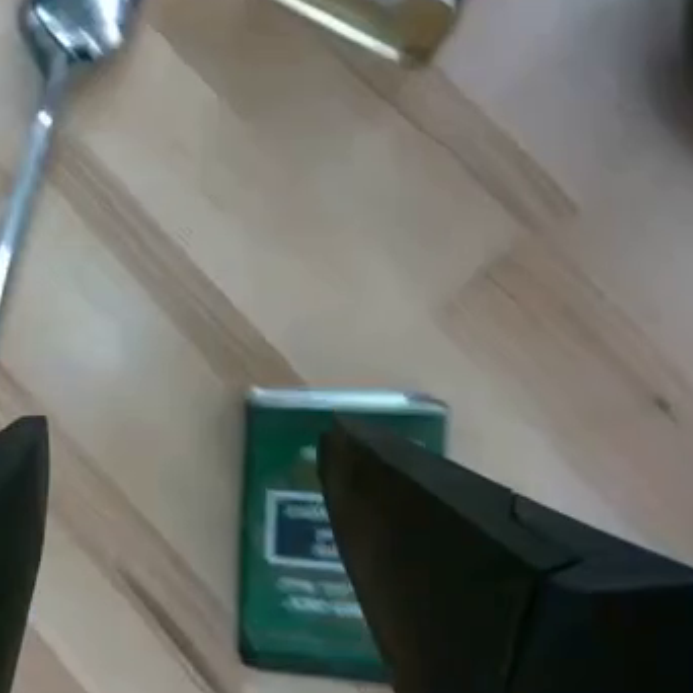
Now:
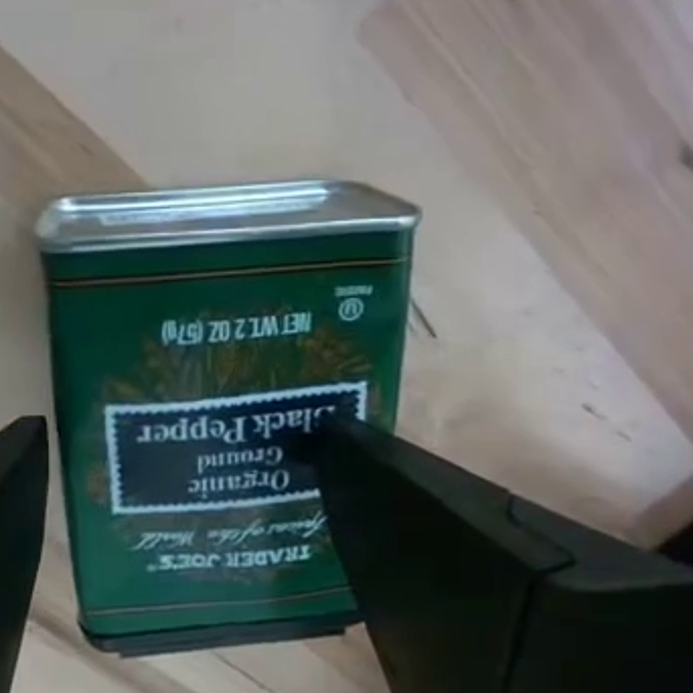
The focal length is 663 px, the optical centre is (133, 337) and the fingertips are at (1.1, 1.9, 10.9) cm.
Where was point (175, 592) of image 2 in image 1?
[298, 626]
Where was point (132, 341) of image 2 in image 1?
[289, 455]
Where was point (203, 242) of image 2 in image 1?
[334, 409]
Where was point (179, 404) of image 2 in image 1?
[310, 494]
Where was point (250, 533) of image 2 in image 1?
[349, 589]
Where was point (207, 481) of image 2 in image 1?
[323, 547]
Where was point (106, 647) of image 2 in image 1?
[250, 661]
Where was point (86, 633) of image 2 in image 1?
[239, 648]
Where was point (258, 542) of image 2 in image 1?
[353, 596]
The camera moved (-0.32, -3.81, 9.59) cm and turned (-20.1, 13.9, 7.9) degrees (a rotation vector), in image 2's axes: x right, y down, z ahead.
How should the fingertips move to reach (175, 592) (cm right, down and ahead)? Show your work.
Same point in image 1: (298, 626)
Lens distortion: small
Corrected for the turn = (298, 626) rotated by (20.1, -13.9, -7.9) degrees = (145, 360)
Shift in y = 360 - 592 = -232 px
Pixels from centre = 360 - 337 = 23 px
Depth = (focal length * move down - pixels from centre * move ahead) / shift = (663 * (-3.81) - 23 * 9.59) / (-232) = (-2526.03 - 220.57) / (-232) = -2746.6 / (-232) = 11.8 cm
Right of the camera = (x - centre x) * depth / focal length = (175 - 133) * 11.8 / 663 = 0.7 cm
Down from the camera = (y - centre y) * depth / focal length = (592 - 337) * 11.8 / 663 = 4.5 cm
From the fingertips = (right, down, depth) - fingertips = (0.7, 4.5, 11.8) - (1.1, 1.9, 10.9) = (-0.4, 2.6, 0.9) cm
Is that point where the fingertips would close? no
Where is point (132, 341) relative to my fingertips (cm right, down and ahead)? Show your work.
Same point in image 1: (289, 455)
Lens distortion: small
Corrected for the turn = (289, 455) rotated by (20.1, -13.9, -7.9) degrees = (123, 208)
Shift in y = 208 - 341 = -133 px
Pixels from centre = 208 - 337 = -129 px
Depth = (focal length * move down - pixels from centre * move ahead) / shift = (663 * (-3.81) - (-129) * 9.59) / (-133) = (-2526.03 - (-1237.11)) / (-133) = -1288.92 / (-133) = 9.7 cm
Right of the camera = (x - centre x) * depth / focal length = (132 - 133) * 9.7 / 663 = 0.0 cm
Down from the camera = (y - centre y) * depth / focal length = (341 - 337) * 9.7 / 663 = 0.1 cm
From the fingertips = (right, down, depth) - fingertips = (0.0, 0.1, 9.7) - (1.1, 1.9, 10.9) = (-1.1, -1.8, -1.2) cm
Is that point where the fingertips would close? no
